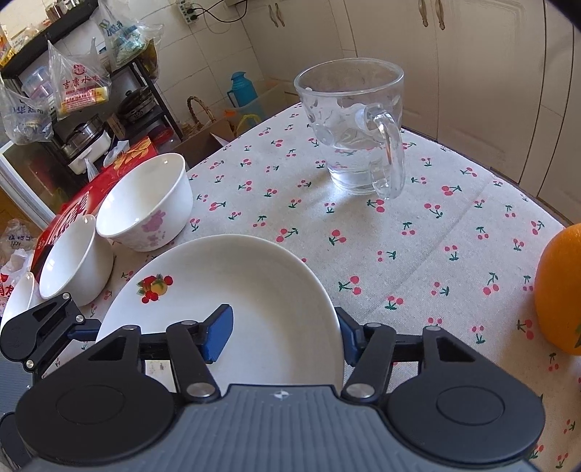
the plate seen at column 232, row 290 camera depth: 17 centimetres
straight-line distance point column 286, row 303 to point column 76, row 349: 24 centimetres
which nearer point column 66, row 153 vs point column 76, row 349: point column 76, row 349
point column 450, row 71 distance to camera: 60 centimetres
